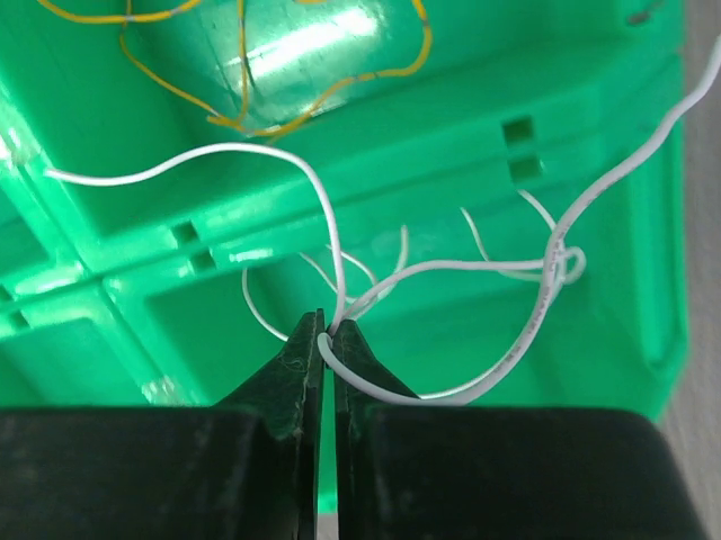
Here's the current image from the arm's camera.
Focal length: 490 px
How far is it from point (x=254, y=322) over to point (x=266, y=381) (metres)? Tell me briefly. Straight-line distance, point (x=254, y=322) to point (x=266, y=381): 0.12 m.
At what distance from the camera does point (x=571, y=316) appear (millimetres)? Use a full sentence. The range from the camera to point (x=571, y=316) is 218 mm.
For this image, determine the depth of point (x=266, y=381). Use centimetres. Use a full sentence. Measured from the camera, point (x=266, y=381) is 9 cm away.
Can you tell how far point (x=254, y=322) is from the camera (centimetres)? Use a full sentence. The camera sees point (x=254, y=322) at a depth of 21 cm.
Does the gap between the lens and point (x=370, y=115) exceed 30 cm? nope
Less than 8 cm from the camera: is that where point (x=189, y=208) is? nope
